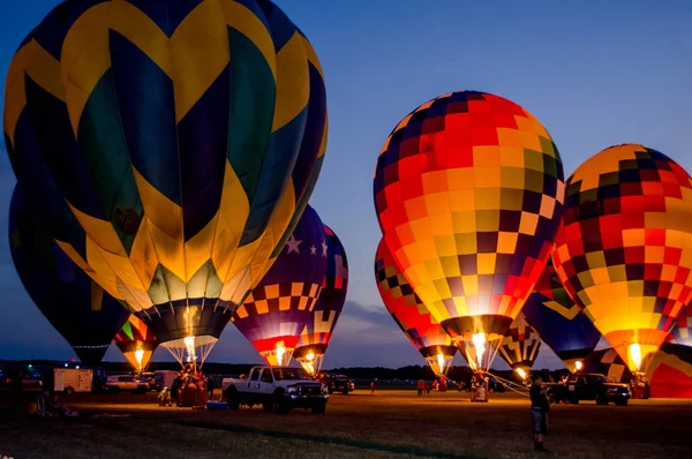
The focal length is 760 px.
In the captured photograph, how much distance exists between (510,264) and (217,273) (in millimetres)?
10819

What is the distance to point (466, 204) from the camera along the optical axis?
1008 inches

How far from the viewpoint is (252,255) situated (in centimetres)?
2031

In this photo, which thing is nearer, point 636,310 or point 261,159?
point 261,159

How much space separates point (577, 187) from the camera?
33.0 metres

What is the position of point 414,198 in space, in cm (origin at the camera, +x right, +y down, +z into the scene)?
(242, -108, 2666)

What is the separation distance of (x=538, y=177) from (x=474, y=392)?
7.88 metres

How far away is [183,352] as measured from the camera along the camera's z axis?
19516 millimetres

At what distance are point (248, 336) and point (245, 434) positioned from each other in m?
21.9

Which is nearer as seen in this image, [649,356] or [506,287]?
[506,287]

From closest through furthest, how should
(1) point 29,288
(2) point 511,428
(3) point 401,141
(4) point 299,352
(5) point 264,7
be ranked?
(2) point 511,428, (5) point 264,7, (3) point 401,141, (1) point 29,288, (4) point 299,352

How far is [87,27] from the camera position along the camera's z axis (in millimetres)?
18797

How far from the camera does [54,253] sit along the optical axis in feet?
107

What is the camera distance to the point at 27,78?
19781mm

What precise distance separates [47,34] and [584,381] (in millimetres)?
20278

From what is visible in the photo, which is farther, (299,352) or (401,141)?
(299,352)

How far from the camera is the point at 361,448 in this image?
10.8 m

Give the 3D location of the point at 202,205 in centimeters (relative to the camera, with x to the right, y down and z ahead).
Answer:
(-353, -58, 1862)

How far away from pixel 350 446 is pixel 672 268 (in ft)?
76.1

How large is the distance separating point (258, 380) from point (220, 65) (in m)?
8.44

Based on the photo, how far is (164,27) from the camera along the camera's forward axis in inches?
724

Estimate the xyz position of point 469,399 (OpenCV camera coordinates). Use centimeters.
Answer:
(482, 661, 2941)

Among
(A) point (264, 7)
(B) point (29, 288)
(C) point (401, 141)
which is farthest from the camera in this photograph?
(B) point (29, 288)
